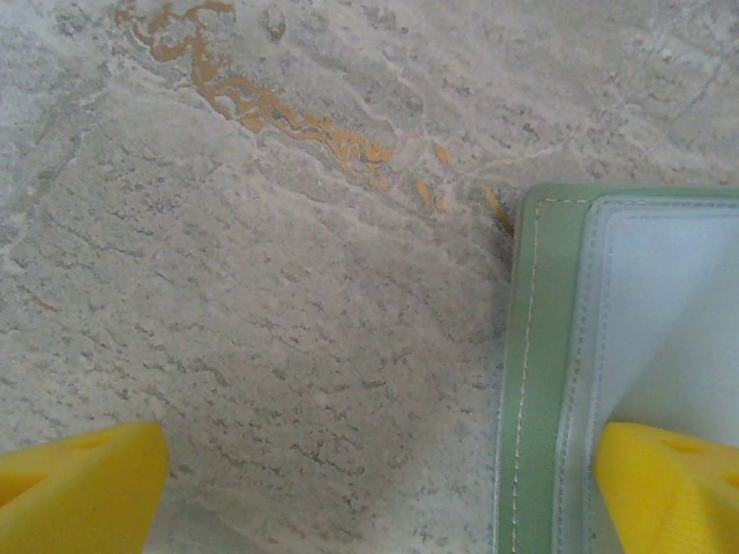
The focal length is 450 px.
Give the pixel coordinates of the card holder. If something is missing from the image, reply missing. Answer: (532, 381)
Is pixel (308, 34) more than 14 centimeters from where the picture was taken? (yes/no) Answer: No.
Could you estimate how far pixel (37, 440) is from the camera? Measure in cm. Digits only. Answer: 10.6
